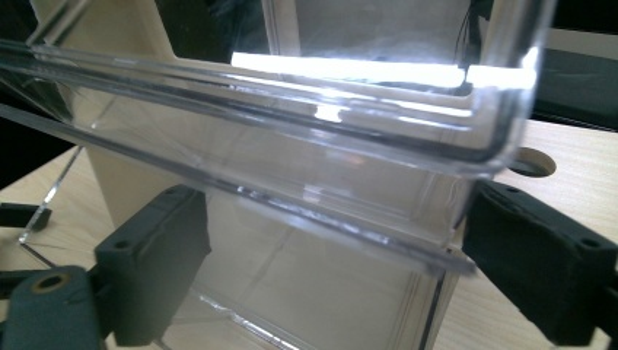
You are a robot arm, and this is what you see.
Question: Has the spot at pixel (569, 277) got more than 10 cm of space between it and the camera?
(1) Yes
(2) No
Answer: 2

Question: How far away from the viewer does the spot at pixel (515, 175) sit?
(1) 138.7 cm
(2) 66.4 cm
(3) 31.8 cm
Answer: 3

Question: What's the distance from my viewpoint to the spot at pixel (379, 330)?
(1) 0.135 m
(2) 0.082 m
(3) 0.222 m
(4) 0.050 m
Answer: 3

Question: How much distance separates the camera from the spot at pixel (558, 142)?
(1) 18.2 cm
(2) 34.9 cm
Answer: 2

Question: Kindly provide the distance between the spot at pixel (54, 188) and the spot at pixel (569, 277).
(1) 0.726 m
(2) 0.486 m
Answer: 2

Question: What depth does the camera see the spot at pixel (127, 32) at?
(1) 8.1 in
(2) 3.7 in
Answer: 1

